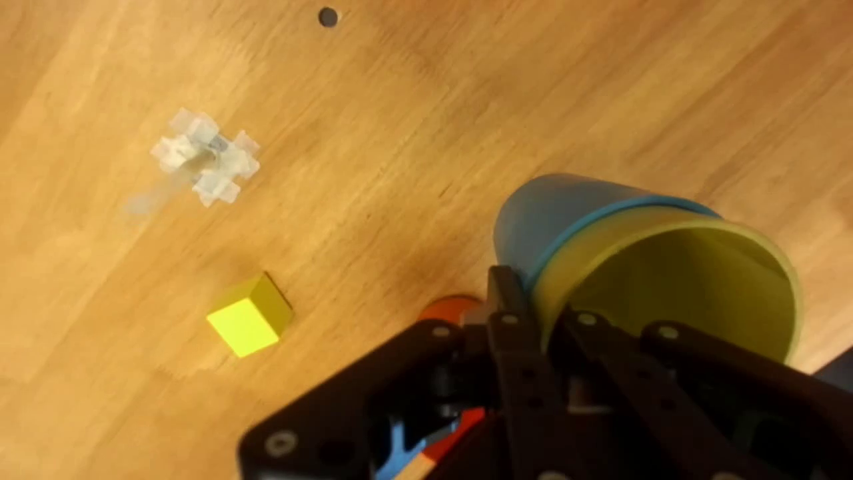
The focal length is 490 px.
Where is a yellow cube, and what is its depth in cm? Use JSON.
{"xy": [250, 317], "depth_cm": 28.1}
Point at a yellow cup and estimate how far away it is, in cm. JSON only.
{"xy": [662, 264], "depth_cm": 19.2}
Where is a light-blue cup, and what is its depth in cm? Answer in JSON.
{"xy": [561, 201], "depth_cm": 17.2}
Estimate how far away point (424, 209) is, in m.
0.294
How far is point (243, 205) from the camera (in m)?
0.280
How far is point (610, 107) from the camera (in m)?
0.278
